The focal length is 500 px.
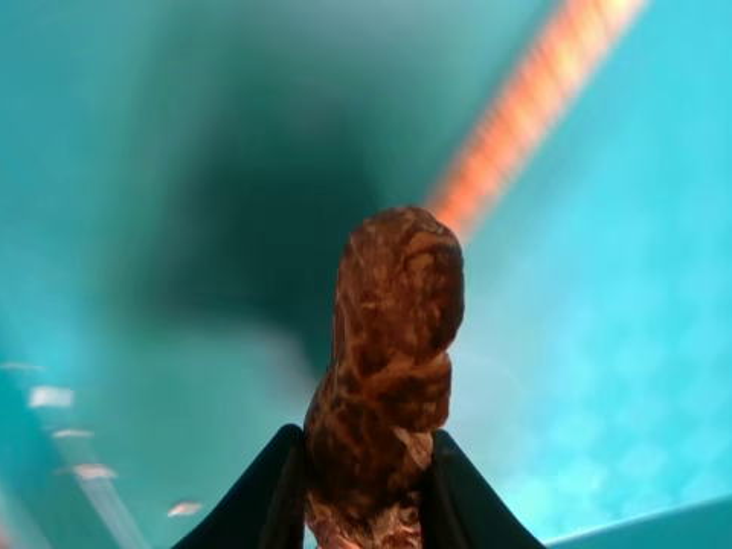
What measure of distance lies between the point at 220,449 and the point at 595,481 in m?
0.102

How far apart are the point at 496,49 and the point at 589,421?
0.310 feet

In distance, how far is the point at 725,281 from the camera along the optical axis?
0.116 meters

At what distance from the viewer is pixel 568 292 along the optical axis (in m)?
0.115

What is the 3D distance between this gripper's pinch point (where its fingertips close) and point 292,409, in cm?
3.1

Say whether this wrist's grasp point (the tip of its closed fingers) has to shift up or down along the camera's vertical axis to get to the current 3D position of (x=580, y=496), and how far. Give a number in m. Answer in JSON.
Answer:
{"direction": "down", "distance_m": 0.028}

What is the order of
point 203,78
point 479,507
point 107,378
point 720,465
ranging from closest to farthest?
point 479,507, point 203,78, point 107,378, point 720,465

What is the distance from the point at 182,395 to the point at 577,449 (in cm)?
10.3

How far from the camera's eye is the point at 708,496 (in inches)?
5.57

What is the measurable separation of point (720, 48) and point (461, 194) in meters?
0.058

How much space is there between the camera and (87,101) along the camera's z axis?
9.3cm

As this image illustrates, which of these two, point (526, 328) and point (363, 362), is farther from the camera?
point (526, 328)

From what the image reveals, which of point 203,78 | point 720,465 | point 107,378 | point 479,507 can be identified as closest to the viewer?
point 479,507

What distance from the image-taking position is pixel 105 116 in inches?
3.70

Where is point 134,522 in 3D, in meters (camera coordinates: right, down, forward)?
(-0.061, 0.066, 0.130)

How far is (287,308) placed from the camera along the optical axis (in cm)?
11.1

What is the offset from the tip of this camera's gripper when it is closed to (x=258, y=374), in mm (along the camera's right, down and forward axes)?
(-24, -10, 22)

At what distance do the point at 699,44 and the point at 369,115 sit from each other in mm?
66

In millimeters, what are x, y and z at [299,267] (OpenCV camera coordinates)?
(-14, -1, 108)

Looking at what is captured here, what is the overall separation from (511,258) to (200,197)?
0.068 meters

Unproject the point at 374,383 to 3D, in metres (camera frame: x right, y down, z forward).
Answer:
(0.001, 0.017, 0.075)

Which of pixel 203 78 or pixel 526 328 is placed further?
pixel 526 328

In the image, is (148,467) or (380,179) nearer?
(380,179)

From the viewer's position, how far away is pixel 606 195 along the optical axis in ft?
0.350

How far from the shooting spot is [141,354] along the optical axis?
11.3cm

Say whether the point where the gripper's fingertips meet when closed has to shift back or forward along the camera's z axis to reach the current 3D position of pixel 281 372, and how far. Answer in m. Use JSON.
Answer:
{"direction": "forward", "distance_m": 0.022}

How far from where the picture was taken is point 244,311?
11.1 cm
